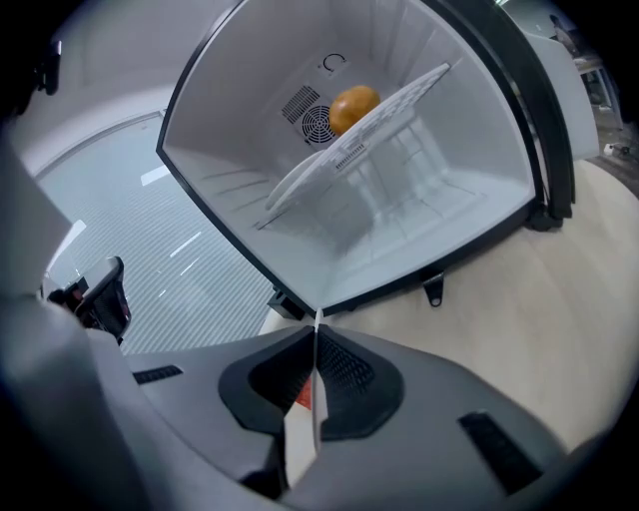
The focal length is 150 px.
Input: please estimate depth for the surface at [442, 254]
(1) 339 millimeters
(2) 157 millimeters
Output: 2
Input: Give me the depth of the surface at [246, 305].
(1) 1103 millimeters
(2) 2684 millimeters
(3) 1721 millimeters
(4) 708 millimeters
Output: 4
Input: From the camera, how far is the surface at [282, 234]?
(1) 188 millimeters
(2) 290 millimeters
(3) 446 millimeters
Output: 2
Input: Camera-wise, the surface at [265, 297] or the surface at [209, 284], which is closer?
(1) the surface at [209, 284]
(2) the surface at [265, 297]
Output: 1
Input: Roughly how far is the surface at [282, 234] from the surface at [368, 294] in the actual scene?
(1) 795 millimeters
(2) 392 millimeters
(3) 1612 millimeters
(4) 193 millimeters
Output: 4
